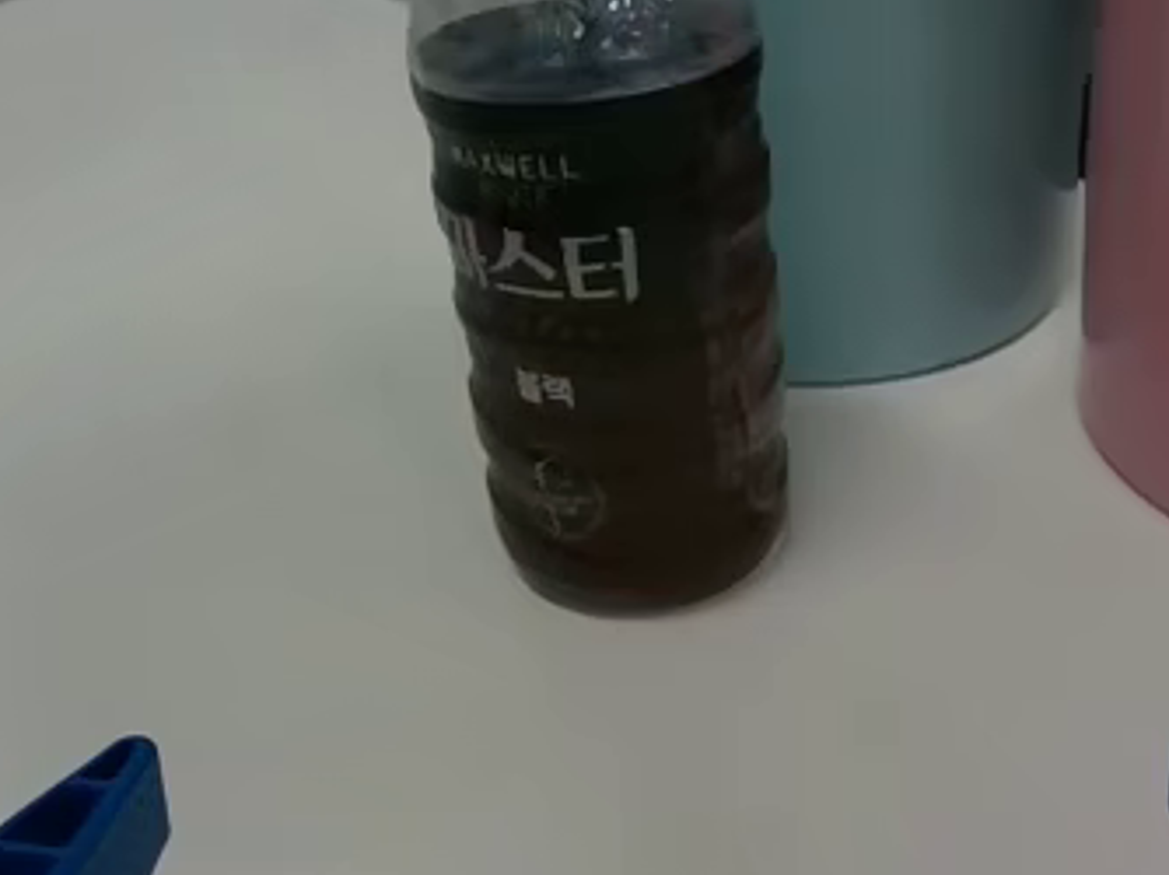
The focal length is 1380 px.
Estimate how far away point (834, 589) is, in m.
0.30
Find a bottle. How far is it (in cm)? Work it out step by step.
Location: (593, 173)
Opposite edges: (432, 178), (762, 117)
Apparent size = √((762 - 432)² + (178 - 117)²) = 336 px
Physical size ≈ 6.4 cm
Depth = focal length · physical size / apparent size = 1380 · 6.4 / 336 = 26.3 cm
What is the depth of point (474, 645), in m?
0.30
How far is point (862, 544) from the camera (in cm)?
31.7
